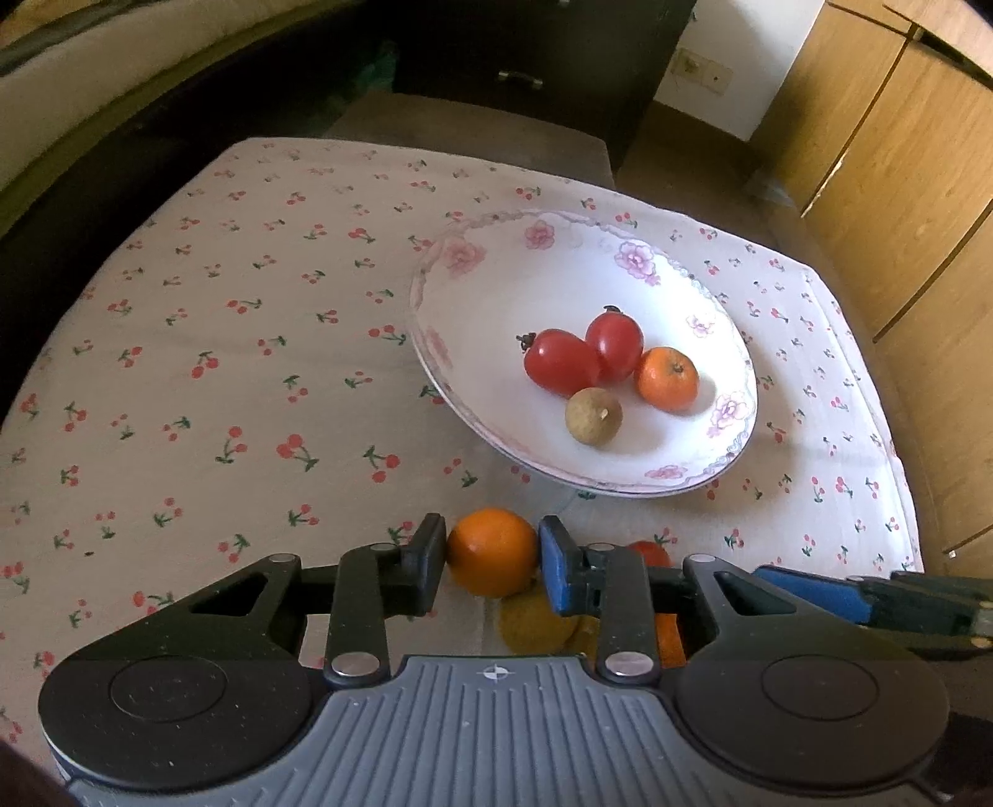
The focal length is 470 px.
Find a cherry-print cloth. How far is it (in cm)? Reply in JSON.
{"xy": [217, 372], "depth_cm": 19.5}
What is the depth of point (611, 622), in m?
0.072
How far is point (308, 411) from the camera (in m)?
0.198
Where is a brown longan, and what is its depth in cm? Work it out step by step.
Position in the image: (592, 414)
Edge pixels: (593, 388), (593, 447)
Size in the image = 447 - 388 = 59 px
True size ≈ 2.6 cm
Distance from the camera = focal length * true size / size in the image = 470 * 2.6 / 59 = 20.7 cm
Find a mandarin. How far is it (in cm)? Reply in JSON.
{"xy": [493, 552], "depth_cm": 14.1}
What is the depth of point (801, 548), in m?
0.216
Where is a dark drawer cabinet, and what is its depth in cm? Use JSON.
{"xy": [533, 56], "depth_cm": 73.0}
